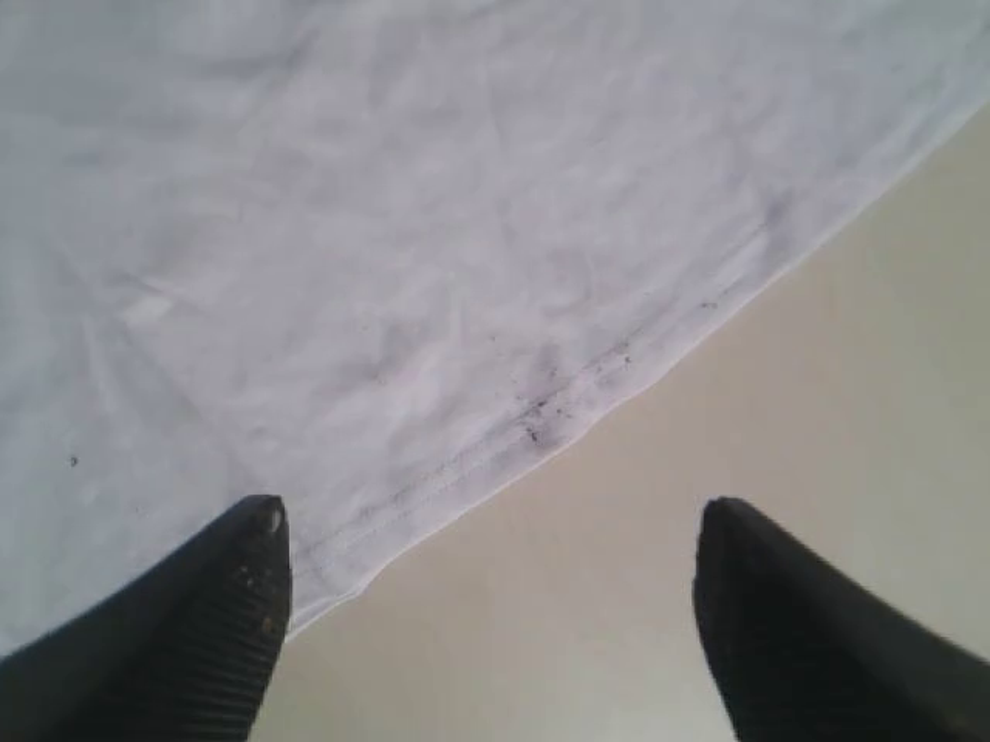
In the pointing direction, the distance still to close between the jaws and the hem @ (542, 408) is 164 mm.
To be in line with the hem @ (542, 408), the fingertips should slide 22 mm to the right.
